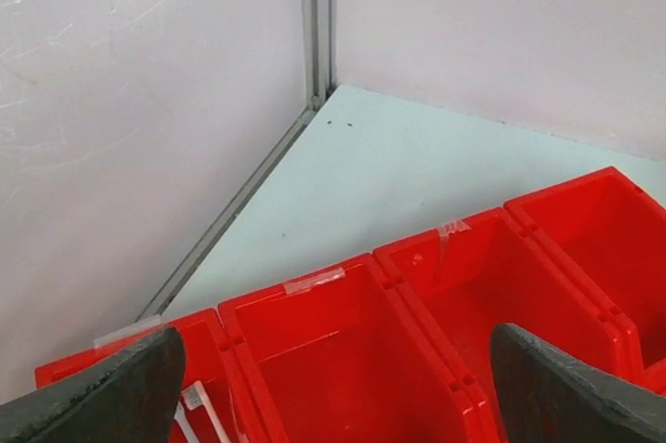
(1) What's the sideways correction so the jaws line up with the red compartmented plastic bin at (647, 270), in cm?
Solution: 26.8 centimeters to the right
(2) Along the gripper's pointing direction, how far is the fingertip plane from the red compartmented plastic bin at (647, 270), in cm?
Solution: 21.7 centimeters
